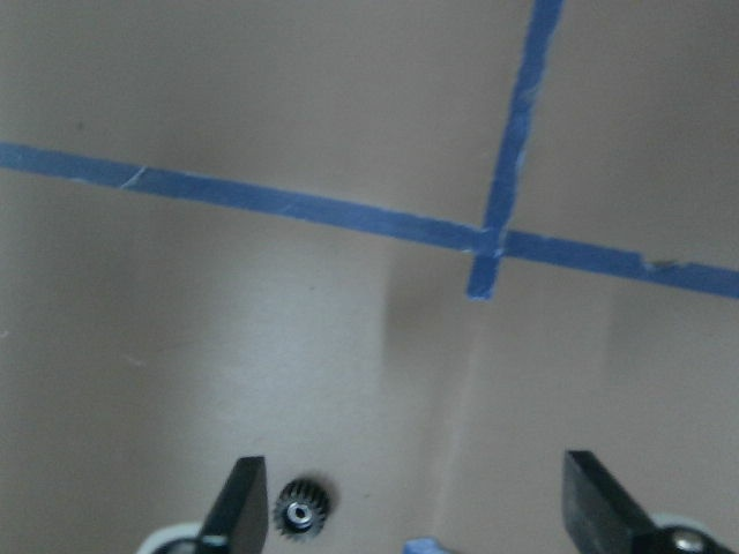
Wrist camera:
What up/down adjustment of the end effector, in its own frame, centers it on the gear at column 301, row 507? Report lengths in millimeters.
41 millimeters down

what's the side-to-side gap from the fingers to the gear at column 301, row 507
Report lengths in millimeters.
40 millimeters left

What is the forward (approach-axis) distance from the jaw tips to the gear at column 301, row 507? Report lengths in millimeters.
52 millimeters

